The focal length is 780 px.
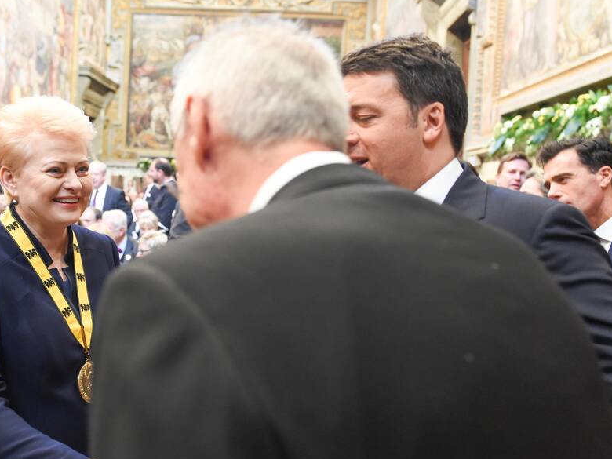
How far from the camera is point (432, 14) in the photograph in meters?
16.1

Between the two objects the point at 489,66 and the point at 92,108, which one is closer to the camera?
the point at 489,66

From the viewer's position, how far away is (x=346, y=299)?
0.79 m

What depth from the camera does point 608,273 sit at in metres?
1.79

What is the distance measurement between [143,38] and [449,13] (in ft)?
40.1

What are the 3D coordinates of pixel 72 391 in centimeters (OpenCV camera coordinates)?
(-64, 44, 211)

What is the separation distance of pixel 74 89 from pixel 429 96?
776 inches

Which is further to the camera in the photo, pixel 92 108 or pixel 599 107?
pixel 92 108

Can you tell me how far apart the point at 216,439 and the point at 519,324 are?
0.36 meters

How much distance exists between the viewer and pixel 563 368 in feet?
2.90

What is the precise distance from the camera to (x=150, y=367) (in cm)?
75

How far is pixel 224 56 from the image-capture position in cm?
98

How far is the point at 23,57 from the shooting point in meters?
16.4

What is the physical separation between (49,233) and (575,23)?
307 inches

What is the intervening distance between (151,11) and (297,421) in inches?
984

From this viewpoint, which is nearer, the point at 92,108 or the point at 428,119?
the point at 428,119

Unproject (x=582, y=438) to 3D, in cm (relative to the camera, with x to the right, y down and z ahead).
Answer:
(32, 24, 89)

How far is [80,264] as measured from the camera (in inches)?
92.4

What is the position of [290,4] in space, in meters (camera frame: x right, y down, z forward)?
(-0.49, -7.14, 24.80)

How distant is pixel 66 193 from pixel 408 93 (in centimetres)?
103

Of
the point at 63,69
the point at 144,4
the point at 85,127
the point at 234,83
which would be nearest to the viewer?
the point at 234,83

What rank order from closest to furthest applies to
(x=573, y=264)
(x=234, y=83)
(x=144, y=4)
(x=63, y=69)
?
(x=234, y=83), (x=573, y=264), (x=63, y=69), (x=144, y=4)

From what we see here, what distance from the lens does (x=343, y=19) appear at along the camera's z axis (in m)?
24.7
